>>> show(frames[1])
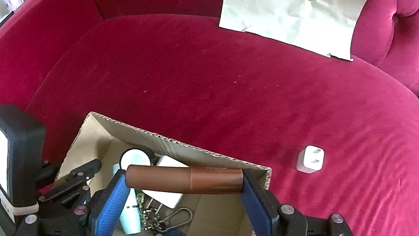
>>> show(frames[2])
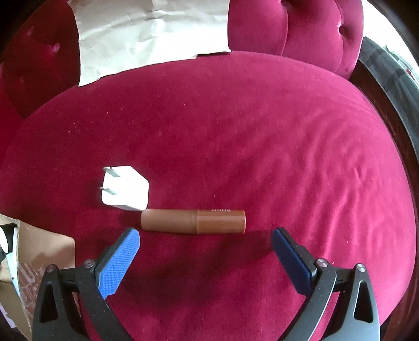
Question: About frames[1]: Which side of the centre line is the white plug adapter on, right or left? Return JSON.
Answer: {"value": "right"}

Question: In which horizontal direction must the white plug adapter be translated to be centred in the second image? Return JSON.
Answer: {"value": "right"}

